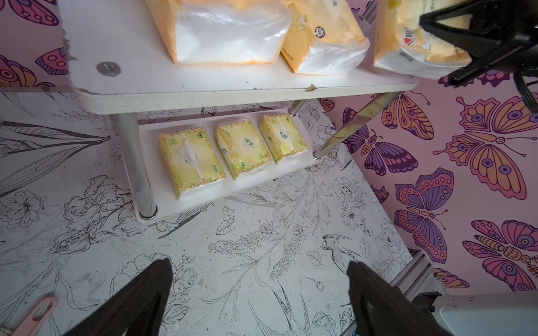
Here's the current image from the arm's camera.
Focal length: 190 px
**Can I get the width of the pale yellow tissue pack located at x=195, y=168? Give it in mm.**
Something like 91 mm.

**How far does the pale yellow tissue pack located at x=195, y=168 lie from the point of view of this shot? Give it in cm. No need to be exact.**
It's 35 cm away.

